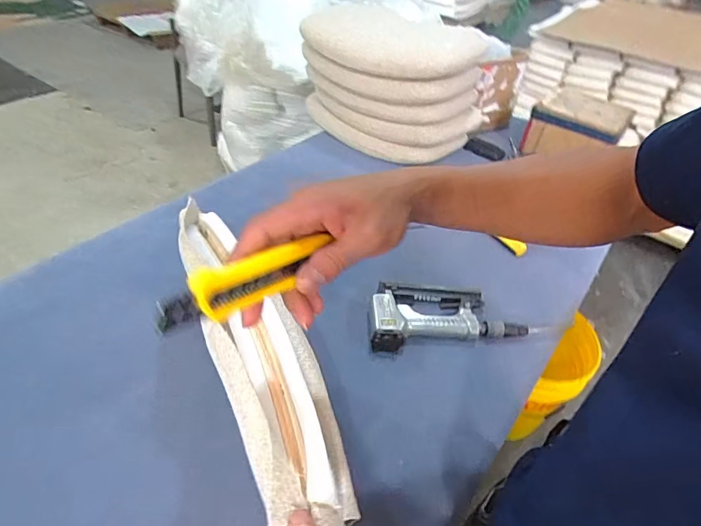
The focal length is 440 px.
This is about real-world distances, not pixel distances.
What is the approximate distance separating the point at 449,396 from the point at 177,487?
37.3 cm

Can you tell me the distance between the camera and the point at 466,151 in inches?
44.65

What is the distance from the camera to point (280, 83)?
173.4 centimetres

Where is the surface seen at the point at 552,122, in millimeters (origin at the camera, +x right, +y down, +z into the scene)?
(508, -353, 1097)

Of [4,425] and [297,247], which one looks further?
[4,425]

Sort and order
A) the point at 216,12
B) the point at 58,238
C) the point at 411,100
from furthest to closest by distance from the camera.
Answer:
the point at 58,238 → the point at 216,12 → the point at 411,100

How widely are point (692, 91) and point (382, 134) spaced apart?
4.881 ft

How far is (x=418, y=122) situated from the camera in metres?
0.985

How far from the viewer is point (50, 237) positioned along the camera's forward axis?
6.527ft

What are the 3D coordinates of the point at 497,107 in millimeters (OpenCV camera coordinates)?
(407, -431, 1203)

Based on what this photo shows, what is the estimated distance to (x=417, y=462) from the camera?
55.4cm

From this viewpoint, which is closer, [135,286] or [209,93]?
[135,286]

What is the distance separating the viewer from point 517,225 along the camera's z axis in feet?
1.196

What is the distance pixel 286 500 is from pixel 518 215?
28.1 centimetres

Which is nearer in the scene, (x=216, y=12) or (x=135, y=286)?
(x=135, y=286)

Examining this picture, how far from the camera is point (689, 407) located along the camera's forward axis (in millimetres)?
228

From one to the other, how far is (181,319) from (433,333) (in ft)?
1.663

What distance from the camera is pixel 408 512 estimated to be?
1.672 feet

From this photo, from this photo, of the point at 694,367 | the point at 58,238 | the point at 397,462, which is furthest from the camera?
the point at 58,238

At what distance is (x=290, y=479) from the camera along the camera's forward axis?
31.3 cm

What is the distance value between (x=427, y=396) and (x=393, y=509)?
0.164 meters

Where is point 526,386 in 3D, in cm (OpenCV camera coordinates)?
(27.0, 18.9, 66.7)

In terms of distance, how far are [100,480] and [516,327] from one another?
61.4 cm
